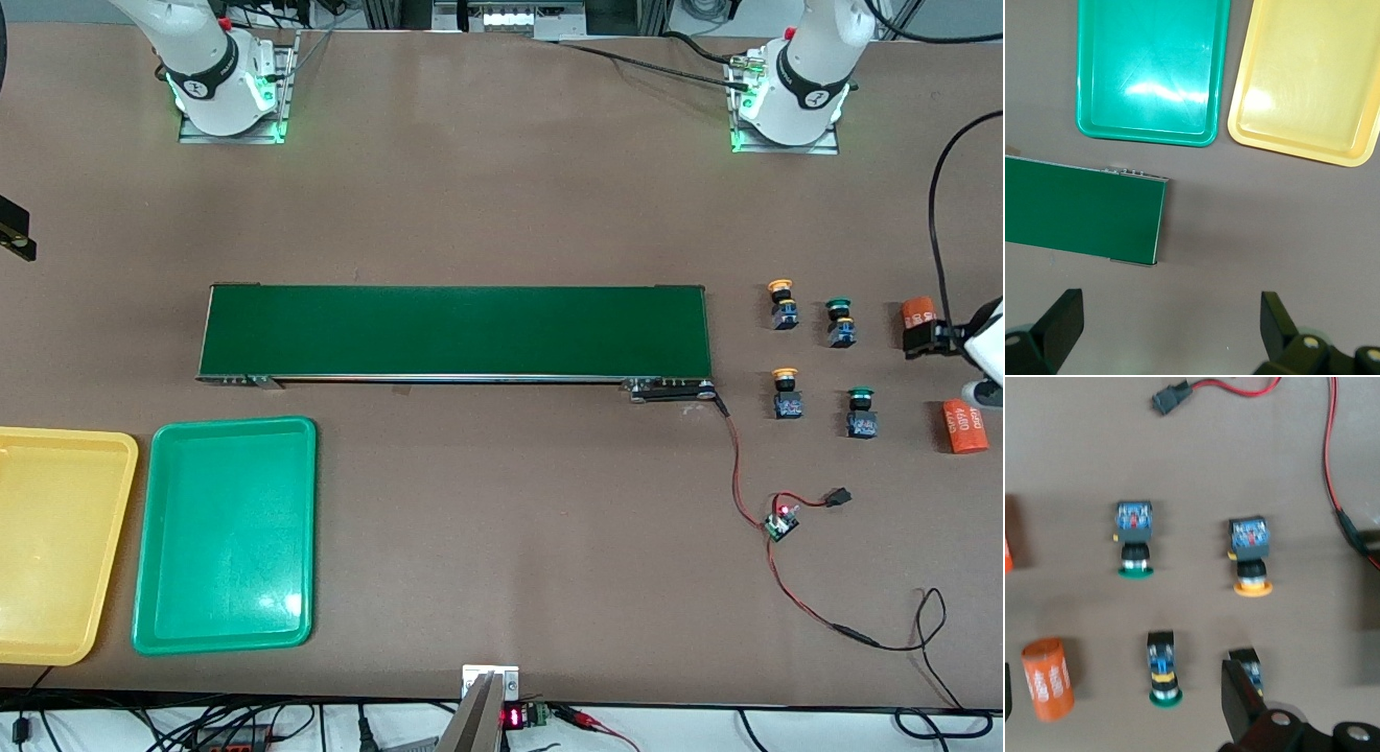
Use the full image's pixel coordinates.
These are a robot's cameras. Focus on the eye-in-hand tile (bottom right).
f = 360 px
As shown by the wrist cam, the gripper reaches the green button located at (1163,670) in aim by moving down.
The orange cylinder located at (1048,679) lies roughly 25.8 cm from the fingertips.
To reach the green button located at (1163,670), the hand has to go right.
In camera coordinates, the green button located at (1163,670) has a depth of 38.3 cm.
